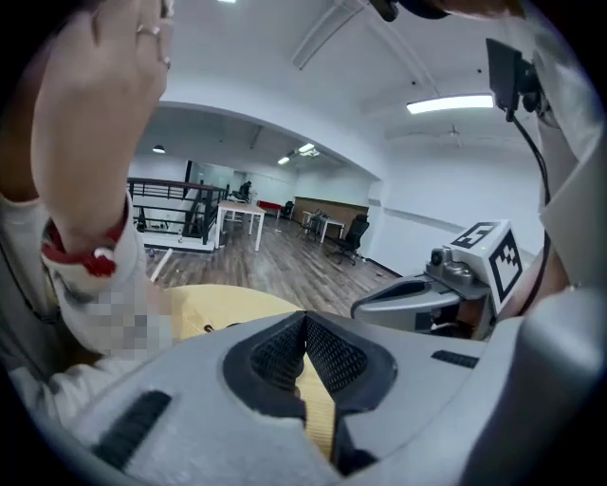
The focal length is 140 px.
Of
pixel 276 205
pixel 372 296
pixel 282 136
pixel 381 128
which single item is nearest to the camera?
pixel 372 296

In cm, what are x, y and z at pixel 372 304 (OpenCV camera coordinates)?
(6.9, 6.4, 13.0)

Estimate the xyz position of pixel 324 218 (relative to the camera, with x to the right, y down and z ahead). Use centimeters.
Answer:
(66.0, -70.9, 443.7)

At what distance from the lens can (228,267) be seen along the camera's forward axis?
1.782 metres

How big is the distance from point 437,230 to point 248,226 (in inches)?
183.37

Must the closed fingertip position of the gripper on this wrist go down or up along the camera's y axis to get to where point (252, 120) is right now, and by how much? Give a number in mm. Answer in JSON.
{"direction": "up", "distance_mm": 1950}

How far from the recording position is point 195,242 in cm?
194.0

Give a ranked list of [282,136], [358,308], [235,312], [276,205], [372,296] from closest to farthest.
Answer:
[358,308], [372,296], [235,312], [282,136], [276,205]

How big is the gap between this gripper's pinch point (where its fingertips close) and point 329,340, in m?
0.037

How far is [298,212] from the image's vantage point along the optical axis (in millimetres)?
6056

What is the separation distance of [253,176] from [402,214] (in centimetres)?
513.0

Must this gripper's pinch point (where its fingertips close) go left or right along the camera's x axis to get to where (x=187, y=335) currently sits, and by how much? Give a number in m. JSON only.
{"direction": "left", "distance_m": 0.246}

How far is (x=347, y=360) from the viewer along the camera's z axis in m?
0.058

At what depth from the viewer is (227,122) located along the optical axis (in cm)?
340.9

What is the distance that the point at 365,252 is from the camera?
3.540 metres

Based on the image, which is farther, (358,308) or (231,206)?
(231,206)

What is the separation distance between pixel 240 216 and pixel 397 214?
454.6 centimetres

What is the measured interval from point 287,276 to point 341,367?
78.16 inches

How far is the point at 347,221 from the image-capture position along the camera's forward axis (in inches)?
165.25

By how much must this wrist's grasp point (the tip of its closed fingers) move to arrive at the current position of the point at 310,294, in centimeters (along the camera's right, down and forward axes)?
(7.6, 60.5, 159.6)

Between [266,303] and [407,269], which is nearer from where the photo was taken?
[266,303]

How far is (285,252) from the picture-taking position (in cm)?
289.1

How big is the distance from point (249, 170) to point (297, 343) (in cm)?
596.6

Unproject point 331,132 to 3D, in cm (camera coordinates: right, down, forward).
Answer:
(51.4, -202.6, 227.0)

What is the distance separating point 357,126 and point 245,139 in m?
4.018

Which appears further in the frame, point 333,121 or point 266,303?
point 333,121

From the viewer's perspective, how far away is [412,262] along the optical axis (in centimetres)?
266.7
